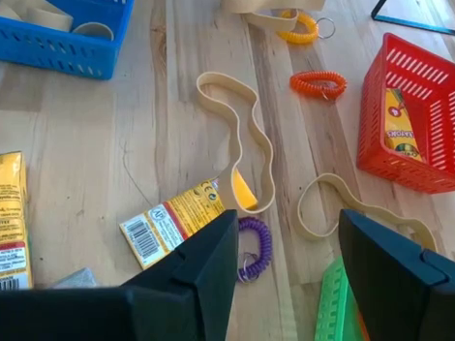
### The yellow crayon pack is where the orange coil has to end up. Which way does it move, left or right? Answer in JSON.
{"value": "left"}

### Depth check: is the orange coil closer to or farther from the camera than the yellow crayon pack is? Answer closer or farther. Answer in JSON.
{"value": "farther"}

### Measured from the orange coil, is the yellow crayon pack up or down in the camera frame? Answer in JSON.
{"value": "down"}

